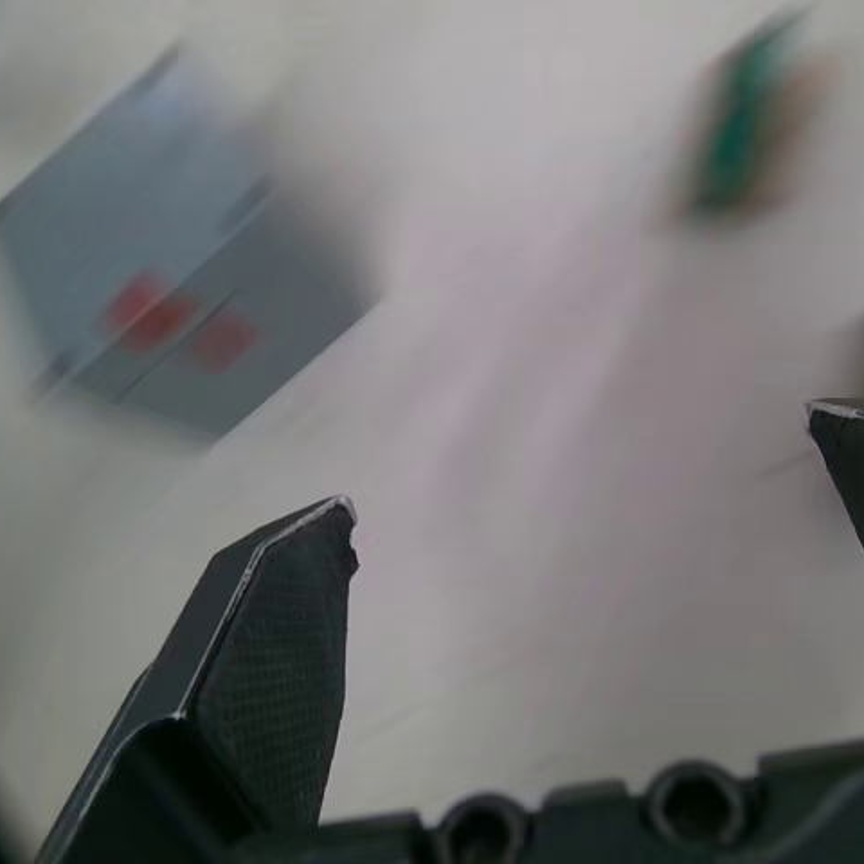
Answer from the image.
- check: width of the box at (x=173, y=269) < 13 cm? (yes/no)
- Yes.
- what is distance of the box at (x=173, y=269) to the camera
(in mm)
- Roughly 162 mm.
